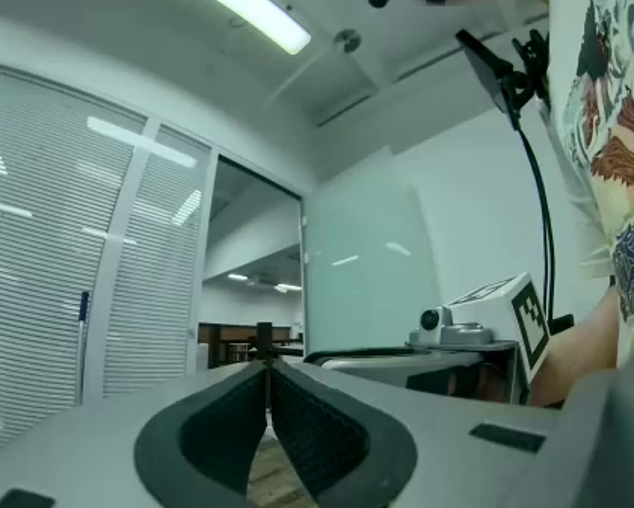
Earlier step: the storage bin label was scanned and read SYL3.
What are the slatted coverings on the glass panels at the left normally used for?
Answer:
Blocking light and giving privacy
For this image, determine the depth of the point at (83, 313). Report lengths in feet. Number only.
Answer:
2.0
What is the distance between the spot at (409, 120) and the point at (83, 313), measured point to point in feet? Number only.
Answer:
9.4
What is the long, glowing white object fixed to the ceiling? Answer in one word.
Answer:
Light
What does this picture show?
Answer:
A low, wide-angle view past a gripper's dark jaws into a white room with a glass partition, an open doorway, ceiling lights and part of a person at the right.
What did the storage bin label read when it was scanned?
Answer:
SYL3
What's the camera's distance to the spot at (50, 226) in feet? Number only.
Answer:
1.9
